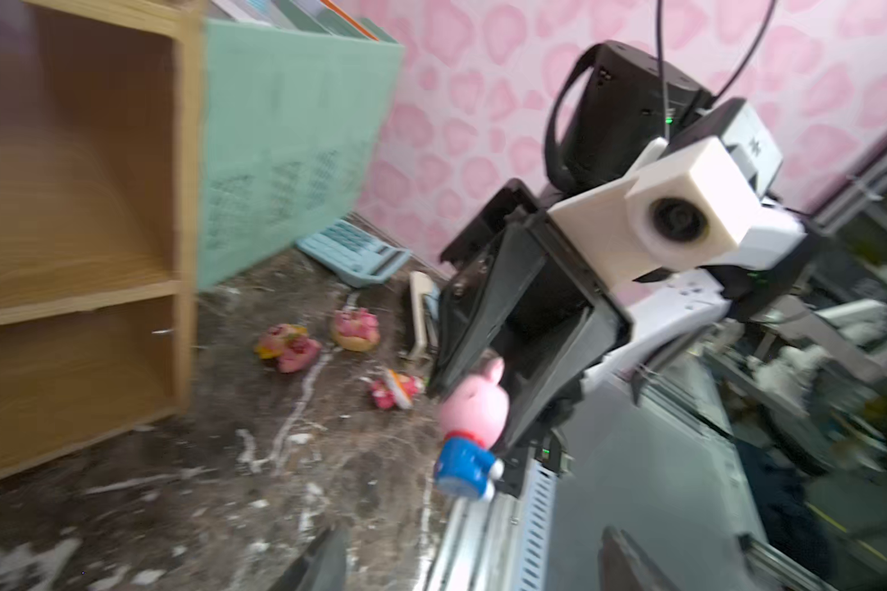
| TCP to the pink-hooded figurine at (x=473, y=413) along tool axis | 5.3 cm |
